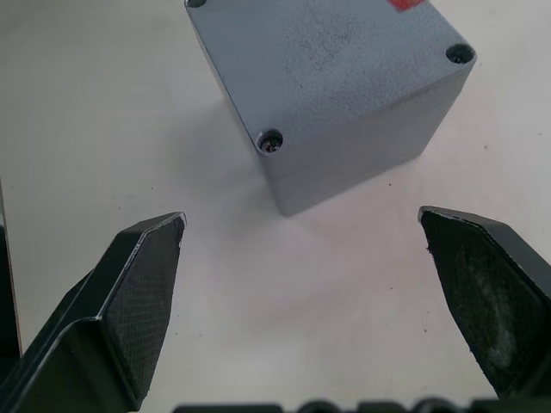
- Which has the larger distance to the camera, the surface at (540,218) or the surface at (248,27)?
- The farther one is the surface at (540,218).
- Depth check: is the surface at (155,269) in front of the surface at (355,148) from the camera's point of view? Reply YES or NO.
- YES
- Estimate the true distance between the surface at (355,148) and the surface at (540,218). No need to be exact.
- Approximately 9 centimetres.
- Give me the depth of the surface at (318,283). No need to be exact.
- Around 14 centimetres.
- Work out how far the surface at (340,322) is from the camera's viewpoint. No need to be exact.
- The depth is 14 centimetres.
